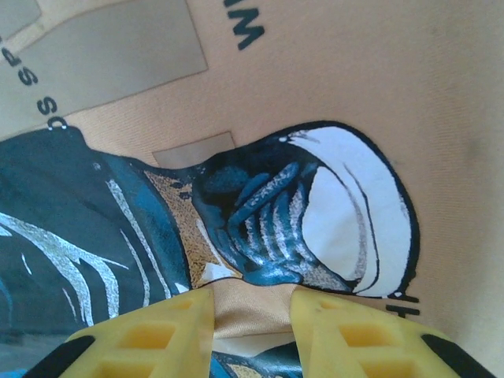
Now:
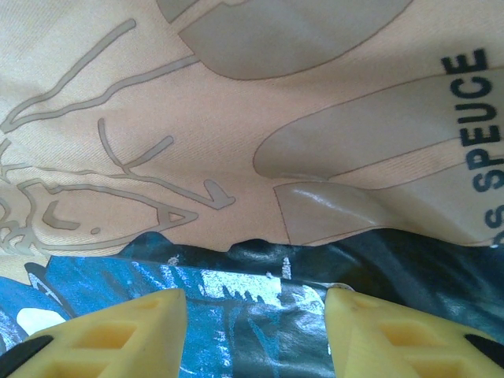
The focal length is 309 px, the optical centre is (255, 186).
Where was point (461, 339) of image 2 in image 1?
on the gripper
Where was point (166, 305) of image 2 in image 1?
on the gripper
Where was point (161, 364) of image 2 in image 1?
on the gripper
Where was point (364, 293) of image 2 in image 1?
on the gripper
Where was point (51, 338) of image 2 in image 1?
on the gripper
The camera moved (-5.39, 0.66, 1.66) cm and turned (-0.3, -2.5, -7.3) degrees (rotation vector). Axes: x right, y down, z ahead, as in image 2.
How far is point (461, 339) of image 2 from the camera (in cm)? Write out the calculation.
In image 1: it moves with the camera, so can't triangulate
Depth ≈ 6.1 cm
